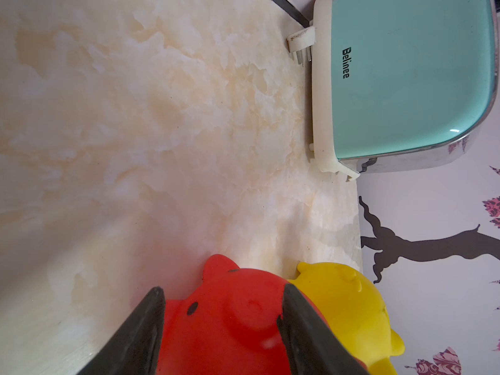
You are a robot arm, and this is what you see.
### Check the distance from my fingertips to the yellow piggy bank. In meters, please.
0.195m

